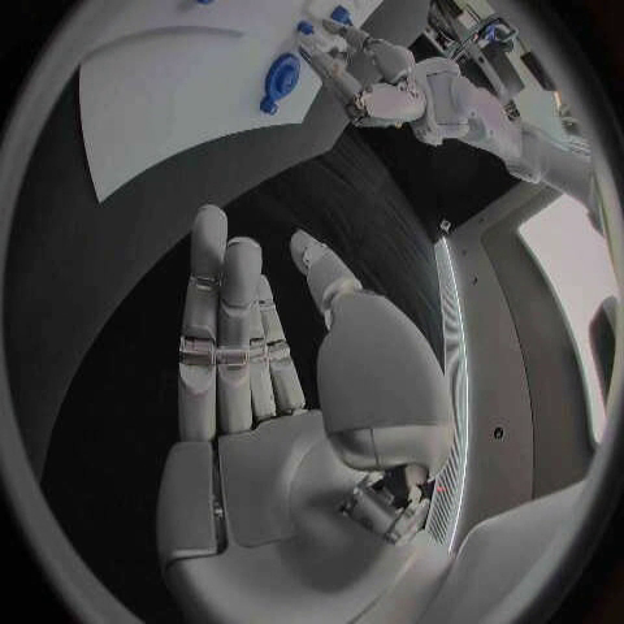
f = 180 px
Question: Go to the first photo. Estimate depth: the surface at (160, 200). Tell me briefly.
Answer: Somewhere near 16.7 cm.

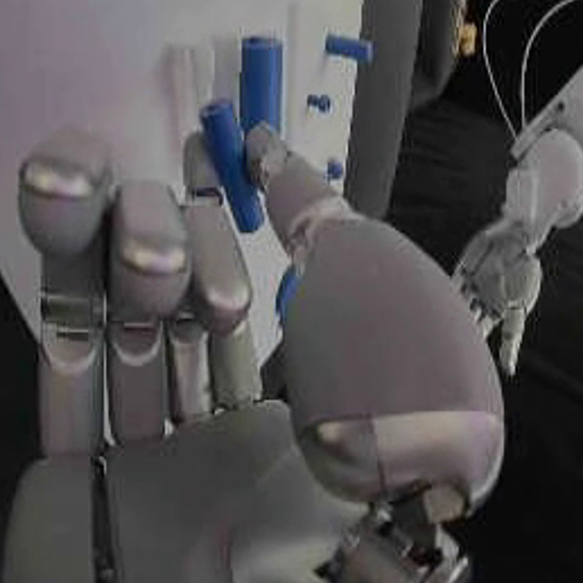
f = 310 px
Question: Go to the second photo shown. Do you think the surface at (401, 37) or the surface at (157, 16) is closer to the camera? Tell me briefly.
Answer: The surface at (157, 16), it seems.

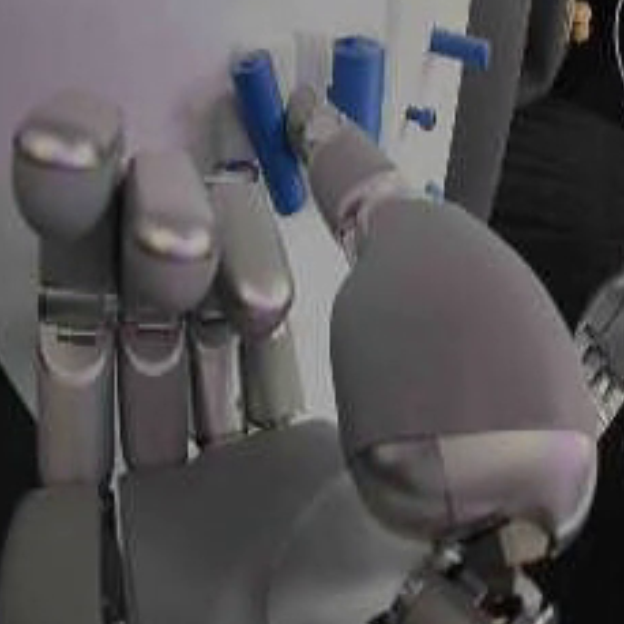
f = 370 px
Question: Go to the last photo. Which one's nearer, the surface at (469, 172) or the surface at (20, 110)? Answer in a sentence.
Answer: That's the surface at (20, 110).

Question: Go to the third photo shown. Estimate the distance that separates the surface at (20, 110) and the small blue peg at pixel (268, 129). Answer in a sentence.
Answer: My estimate is 8.7 cm.

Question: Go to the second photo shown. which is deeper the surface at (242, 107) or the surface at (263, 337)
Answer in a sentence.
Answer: It would be the surface at (263, 337).

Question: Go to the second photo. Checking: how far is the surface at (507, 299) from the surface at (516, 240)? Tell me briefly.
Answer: About 5.7 cm apart.

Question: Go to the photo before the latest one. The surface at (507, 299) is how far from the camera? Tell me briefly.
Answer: About 30.8 cm.

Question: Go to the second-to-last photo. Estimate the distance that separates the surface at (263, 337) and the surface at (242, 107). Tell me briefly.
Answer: 24.1 cm or so.

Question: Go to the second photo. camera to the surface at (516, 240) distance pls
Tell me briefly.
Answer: About 30.9 cm from the camera.

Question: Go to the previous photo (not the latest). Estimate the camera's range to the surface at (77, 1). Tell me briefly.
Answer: 8.2 cm.

